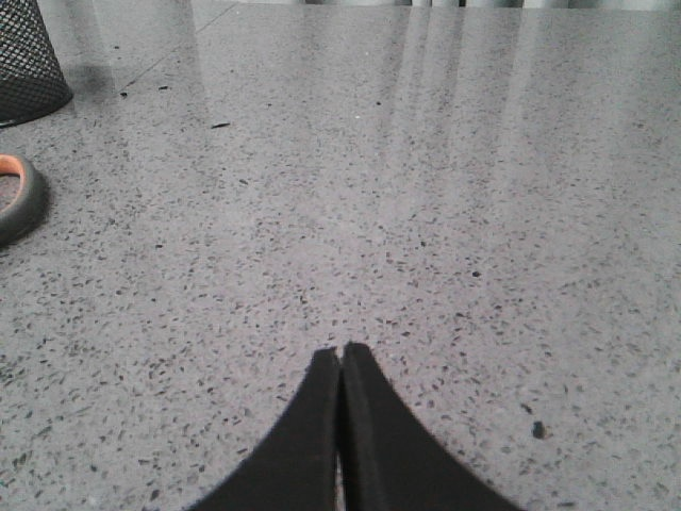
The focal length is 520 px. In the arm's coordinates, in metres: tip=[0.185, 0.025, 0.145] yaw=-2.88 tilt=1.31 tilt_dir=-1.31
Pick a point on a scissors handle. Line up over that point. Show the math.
Scissors handle: at (19, 198)
Spot straight below the gripper: (354, 483)
Offset right in the image: about -0.146 m
Offset up in the image: about 0.132 m
Image right, in the arm's axes = (cos(yaw), sin(yaw)) = (cos(-2.88), sin(-2.88)) = (-0.966, -0.259)
Image up, in the arm's axes = (-sin(yaw), cos(yaw)) = (0.259, -0.966)
Move = offset right * image right + offset up * image up = -0.146 * (-0.966, -0.259) + 0.132 * (0.259, -0.966) = (0.175, -0.090) m
New position = tip + move = (0.185, 0.025) + (0.175, -0.090) = (0.360, -0.065) m
Distance to move = sqrt(0.175^2 + (-0.090)^2) = 0.197 m
Lined up before moving (within 0.02 m)? 0.197 >= 0.02, so no
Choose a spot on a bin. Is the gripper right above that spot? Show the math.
Bin: at (29, 63)
Spot straight below the gripper: (354, 483)
Offset right in the image: about -0.187 m
Offset up in the image: about 0.254 m
Image right, in the arm's axes = (cos(yaw), sin(yaw)) = (cos(-2.88), sin(-2.88)) = (-0.966, -0.259)
Image up, in the arm's axes = (-sin(yaw), cos(yaw)) = (0.259, -0.966)
Move = offset right * image right + offset up * image up = -0.187 * (-0.966, -0.259) + 0.254 * (0.259, -0.966) = (0.246, -0.197) m
New position = tip + move = (0.185, 0.025) + (0.246, -0.197) = (0.431, -0.172) m
Distance to move = sqrt(0.246^2 + (-0.197)^2) = 0.315 m
Lined up (within 0.02 m)? 0.315 >= 0.02, so no
